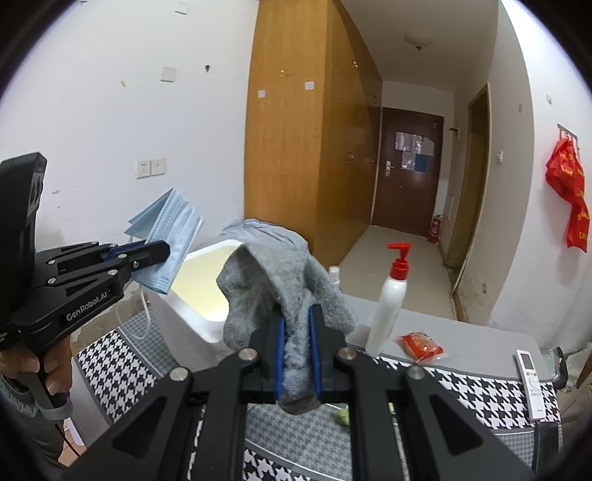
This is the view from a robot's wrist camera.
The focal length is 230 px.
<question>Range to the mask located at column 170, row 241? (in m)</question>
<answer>About 0.18 m from the camera.</answer>
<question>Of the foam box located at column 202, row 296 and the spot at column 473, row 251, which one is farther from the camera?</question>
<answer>The farther one is the spot at column 473, row 251.</answer>
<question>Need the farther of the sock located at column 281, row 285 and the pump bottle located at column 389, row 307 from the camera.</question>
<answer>The pump bottle is farther.</answer>
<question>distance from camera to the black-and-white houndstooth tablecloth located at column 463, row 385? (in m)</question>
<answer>0.26 m, roughly.</answer>
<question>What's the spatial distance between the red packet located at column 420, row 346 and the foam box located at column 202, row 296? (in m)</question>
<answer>roughly 0.39 m</answer>
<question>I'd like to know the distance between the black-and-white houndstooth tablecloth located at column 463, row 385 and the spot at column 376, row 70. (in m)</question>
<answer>Estimated: 3.58 m.</answer>
